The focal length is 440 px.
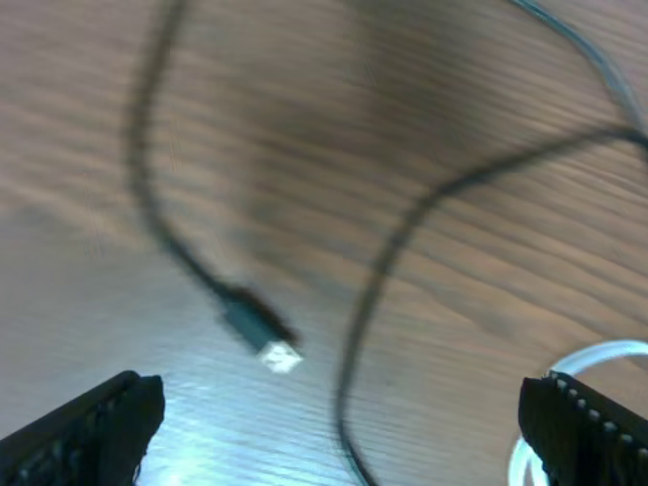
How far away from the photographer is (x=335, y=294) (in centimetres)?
21.0

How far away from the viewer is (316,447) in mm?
207

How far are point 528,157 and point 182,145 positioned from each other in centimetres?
17.0

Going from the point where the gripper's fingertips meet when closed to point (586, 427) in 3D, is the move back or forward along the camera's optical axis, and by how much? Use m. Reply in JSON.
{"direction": "back", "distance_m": 0.025}

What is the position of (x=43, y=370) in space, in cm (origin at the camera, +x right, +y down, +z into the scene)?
(-12.5, 5.7, 20.1)

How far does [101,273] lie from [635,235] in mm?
265

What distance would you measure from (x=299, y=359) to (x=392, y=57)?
154 mm

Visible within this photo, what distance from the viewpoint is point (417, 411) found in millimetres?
210

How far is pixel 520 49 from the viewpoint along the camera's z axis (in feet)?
0.721

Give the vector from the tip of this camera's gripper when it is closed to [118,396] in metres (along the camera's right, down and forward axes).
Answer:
(-0.041, -0.006, -0.015)

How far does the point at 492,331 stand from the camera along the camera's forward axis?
0.213 meters

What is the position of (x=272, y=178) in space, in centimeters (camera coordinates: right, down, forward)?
(-2.4, -3.0, 21.0)

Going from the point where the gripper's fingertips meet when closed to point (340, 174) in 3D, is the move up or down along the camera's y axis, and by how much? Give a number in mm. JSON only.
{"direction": "up", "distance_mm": 67}

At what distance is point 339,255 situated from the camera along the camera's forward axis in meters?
0.210

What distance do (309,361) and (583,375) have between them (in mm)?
140

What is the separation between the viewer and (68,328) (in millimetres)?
202

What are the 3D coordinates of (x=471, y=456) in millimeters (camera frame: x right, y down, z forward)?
(73, 105, 211)

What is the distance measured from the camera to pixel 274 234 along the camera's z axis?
8.23 inches

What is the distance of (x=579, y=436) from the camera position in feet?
0.230

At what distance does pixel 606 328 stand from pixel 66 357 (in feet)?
0.858

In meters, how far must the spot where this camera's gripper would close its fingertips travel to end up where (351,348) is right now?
0.116

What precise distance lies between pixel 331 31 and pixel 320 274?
119 mm
